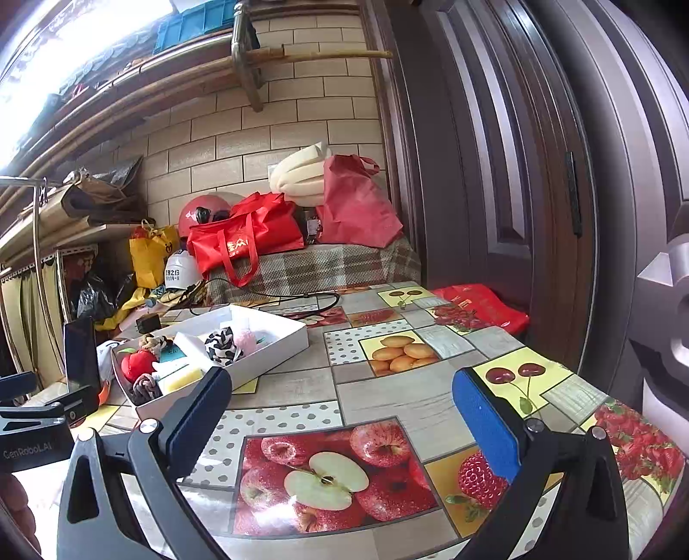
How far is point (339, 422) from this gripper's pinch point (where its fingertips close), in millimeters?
160

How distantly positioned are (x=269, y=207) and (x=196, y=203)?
35.9 centimetres

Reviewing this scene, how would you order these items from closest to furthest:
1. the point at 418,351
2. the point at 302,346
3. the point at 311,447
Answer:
1. the point at 311,447
2. the point at 418,351
3. the point at 302,346

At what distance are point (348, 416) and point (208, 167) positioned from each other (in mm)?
1253

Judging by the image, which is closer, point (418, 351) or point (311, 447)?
point (311, 447)

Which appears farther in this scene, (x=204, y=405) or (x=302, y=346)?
(x=302, y=346)

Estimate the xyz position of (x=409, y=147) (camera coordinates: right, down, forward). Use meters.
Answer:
(0.250, -0.528, 0.851)

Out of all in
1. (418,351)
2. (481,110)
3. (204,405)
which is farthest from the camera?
(481,110)

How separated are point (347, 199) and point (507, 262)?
1.800 ft

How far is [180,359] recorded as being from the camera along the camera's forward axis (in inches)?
12.59

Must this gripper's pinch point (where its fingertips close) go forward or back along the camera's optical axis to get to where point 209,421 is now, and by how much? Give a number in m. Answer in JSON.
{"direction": "back", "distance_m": 0.046}

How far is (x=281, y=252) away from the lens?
87.0cm

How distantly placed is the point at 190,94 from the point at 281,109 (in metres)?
0.48

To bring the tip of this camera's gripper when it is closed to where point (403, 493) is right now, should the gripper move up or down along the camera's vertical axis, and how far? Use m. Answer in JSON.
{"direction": "down", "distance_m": 0.118}

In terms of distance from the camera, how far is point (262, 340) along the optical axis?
473 mm

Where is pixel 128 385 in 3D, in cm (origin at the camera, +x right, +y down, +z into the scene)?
(-32.7, 14.4, 29.0)

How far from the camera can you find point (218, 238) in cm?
81.9

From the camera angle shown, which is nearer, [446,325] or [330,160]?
[446,325]

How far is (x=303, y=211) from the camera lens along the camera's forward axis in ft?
3.31

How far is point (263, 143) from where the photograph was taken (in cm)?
106.8

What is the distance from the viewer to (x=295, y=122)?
3.490 ft

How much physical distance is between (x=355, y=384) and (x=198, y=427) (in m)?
0.27

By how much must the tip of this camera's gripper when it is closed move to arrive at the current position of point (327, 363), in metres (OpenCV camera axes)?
(-0.023, 0.071, 0.258)

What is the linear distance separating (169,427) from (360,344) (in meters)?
0.38

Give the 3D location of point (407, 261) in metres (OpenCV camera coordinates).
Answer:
(0.217, -0.100, 0.860)

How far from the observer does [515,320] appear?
60.7 cm

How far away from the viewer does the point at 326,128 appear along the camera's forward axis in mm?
1089
